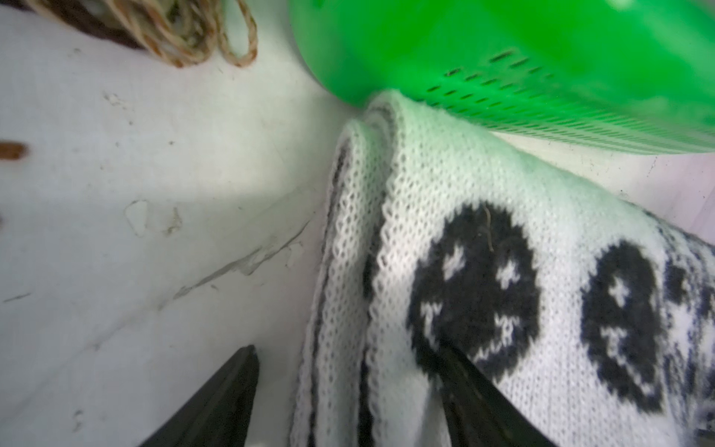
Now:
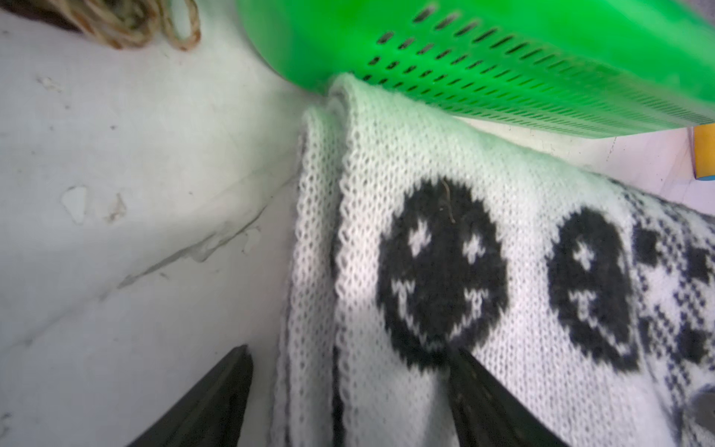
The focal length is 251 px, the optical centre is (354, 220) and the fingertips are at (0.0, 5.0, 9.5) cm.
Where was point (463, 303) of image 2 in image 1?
[492, 328]
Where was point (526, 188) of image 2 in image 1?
[567, 216]
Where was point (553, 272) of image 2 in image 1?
[588, 306]
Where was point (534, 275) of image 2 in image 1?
[567, 307]
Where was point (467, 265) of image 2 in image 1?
[499, 290]
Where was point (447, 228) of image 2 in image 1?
[483, 254]
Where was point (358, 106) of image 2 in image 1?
[405, 126]
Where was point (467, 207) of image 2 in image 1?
[506, 232]
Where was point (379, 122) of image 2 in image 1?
[425, 144]
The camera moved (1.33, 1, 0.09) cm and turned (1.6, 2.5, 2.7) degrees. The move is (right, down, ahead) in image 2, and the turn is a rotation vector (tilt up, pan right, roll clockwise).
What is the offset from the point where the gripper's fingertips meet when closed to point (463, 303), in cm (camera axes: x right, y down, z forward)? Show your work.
In image 1: (492, 328)
Lens distortion: small
Corrected for the turn = (492, 328) rotated by (-1.6, -2.5, -2.7) degrees = (485, 327)
Shift in y = 327 - 303 = 24 px
Pixels from centre = 327 - 220 = 107 px
Depth = (focal length * move down - pixels from centre * move ahead) / shift = (251 * 1 - 107 * 0.09) / 24 = (251 - 9.63) / 24 = 241.37 / 24 = 10.1 cm
Right of the camera: about 4.4 cm
Down from the camera: about 3.1 cm
Offset = (right, down, depth) - fingertips = (4.4, 3.1, 10.1) - (0.0, 5.0, 9.5) = (4.4, -1.9, 0.6) cm
Between the fingers? maybe
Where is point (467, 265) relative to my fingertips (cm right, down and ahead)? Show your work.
In image 1: (499, 290)
Lens distortion: small
Corrected for the turn = (499, 290) rotated by (-1.6, -2.5, -2.7) degrees = (489, 289)
Shift in y = 289 - 265 = 24 px
Pixels from centre = 289 - 220 = 69 px
Depth = (focal length * move down - pixels from centre * move ahead) / shift = (251 * 1 - 69 * 0.09) / 24 = (251 - 6.21) / 24 = 244.79 / 24 = 10.2 cm
Right of the camera = (x - centre x) * depth / focal length = (467 - 354) * 10.2 / 251 = 4.6 cm
Down from the camera = (y - centre y) * depth / focal length = (265 - 220) * 10.2 / 251 = 1.8 cm
Offset = (right, down, depth) - fingertips = (4.6, 1.8, 10.2) - (0.0, 5.0, 9.5) = (4.6, -3.2, 0.7) cm
Between the fingers? no
